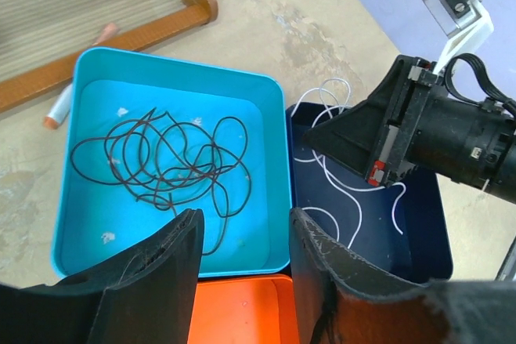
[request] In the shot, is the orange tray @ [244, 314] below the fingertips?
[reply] yes
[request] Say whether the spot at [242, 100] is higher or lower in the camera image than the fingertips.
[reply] higher
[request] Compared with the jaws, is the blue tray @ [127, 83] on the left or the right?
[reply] left
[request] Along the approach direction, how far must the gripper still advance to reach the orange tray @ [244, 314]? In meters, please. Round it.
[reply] 0.02 meters
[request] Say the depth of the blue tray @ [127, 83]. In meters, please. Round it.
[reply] 0.33 meters
